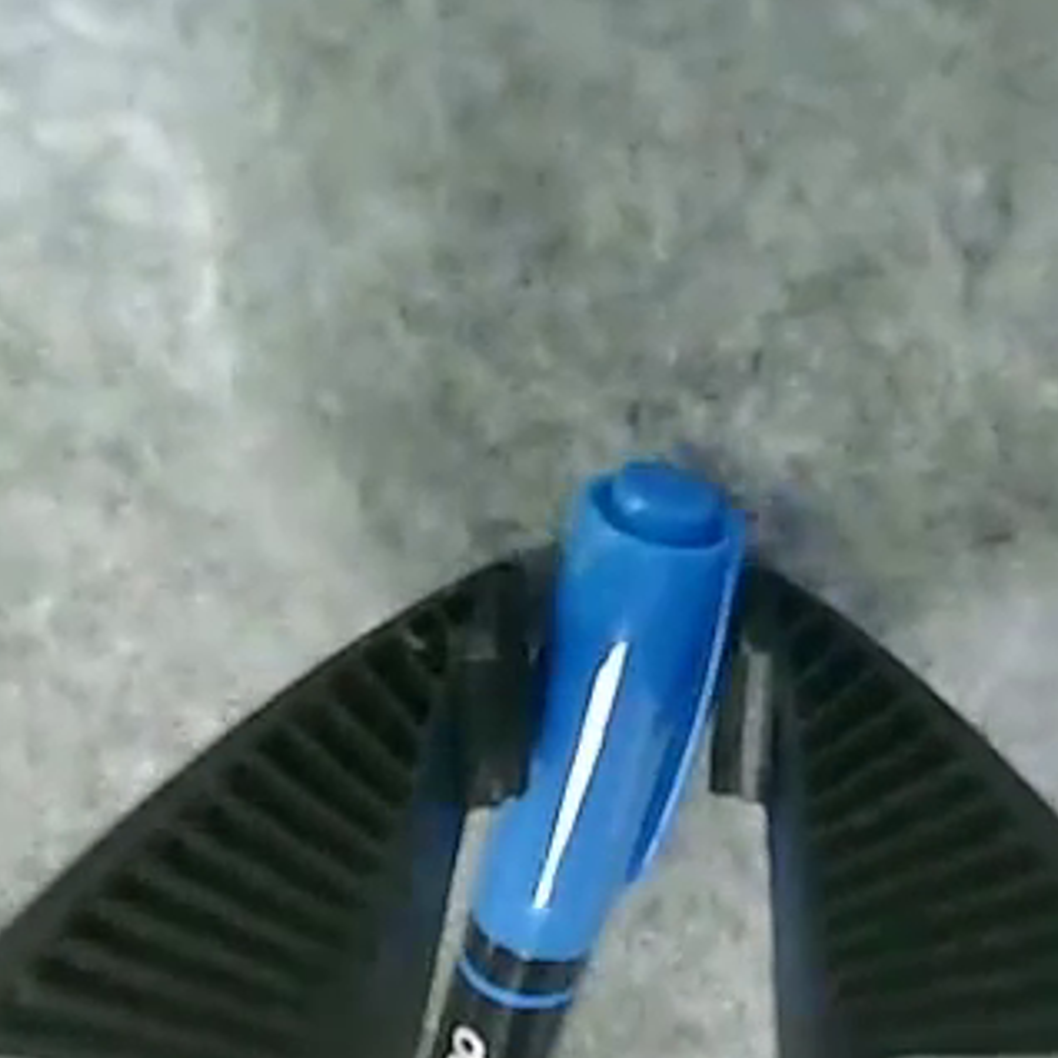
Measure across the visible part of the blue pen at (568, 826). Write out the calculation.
Actual size ~ 1.3 cm
Endpoints: (499, 808), (657, 850)
Apparent size = sqrt((657 - 499)**2 + (850 - 808)**2) = 163 px
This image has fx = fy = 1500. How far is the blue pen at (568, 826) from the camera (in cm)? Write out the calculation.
Depth = focal length * actual size / apparent size = 1500 * 1.3 / 163 = 12.0 cm
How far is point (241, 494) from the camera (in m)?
0.12
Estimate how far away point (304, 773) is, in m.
0.10
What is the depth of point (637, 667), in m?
0.11
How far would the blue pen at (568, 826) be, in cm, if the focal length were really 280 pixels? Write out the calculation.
Depth = focal length * actual size / apparent size = 280 * 1.3 / 163 = 2.2 cm
